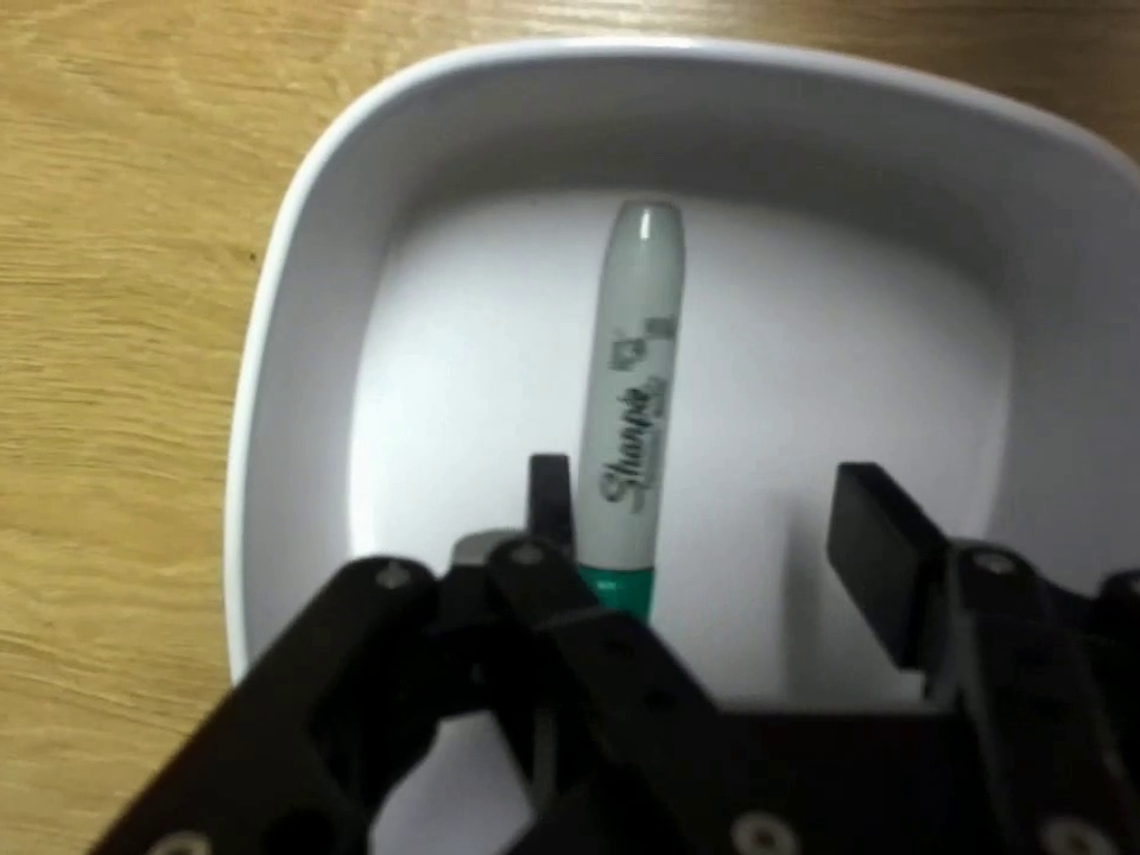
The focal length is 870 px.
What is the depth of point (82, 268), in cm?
23.0
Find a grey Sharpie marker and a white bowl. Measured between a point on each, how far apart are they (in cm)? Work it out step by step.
Grey Sharpie marker: at (633, 381), depth ≈ 20.2 cm
White bowl: at (301, 355), depth ≈ 19.4 cm
Gap in the image plane ≈ 7.5 cm
Depth gap = 20.2 - 19.4 = 0.8 cm
Distance = sqrt(gap in the image plane^2 + depth gap^2) = sqrt(7.5^2 + 0.8^2) = 7.5 cm
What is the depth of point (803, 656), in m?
0.219
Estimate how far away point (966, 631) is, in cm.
10.3
